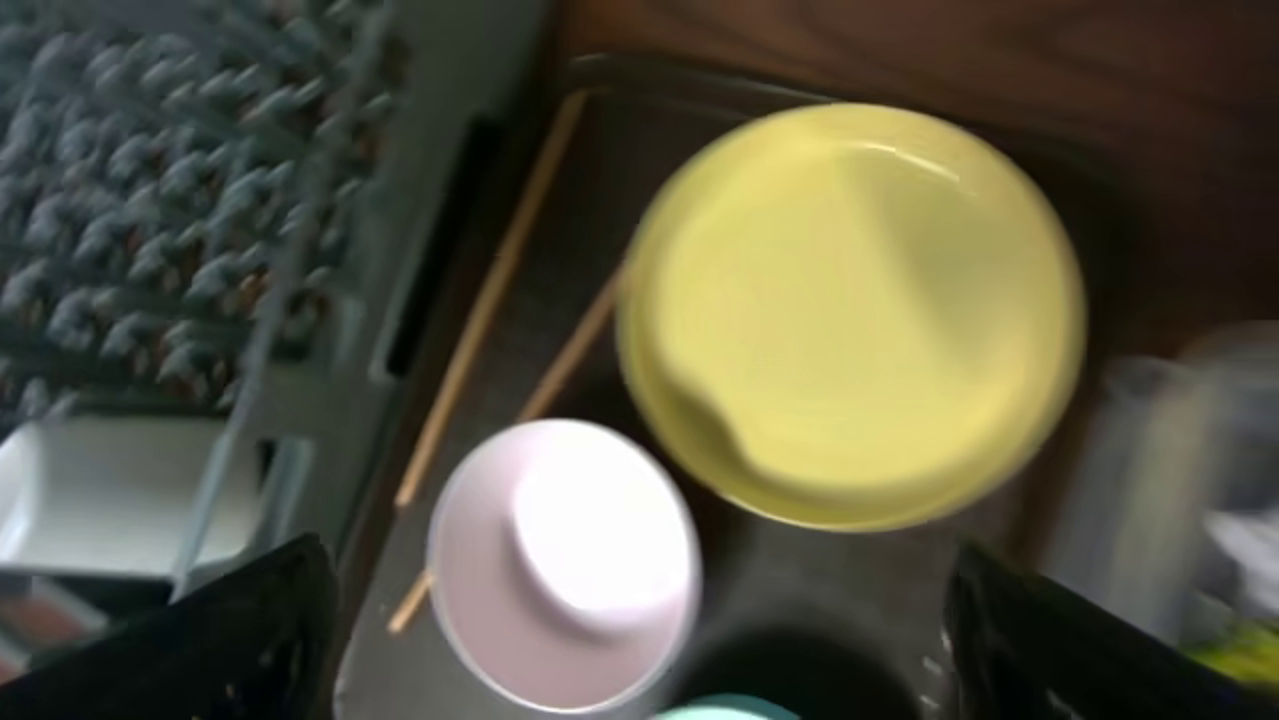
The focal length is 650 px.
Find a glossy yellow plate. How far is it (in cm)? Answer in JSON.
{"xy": [850, 311], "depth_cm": 29.6}
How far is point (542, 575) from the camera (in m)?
0.321
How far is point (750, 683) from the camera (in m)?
0.288
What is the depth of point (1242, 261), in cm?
25.8
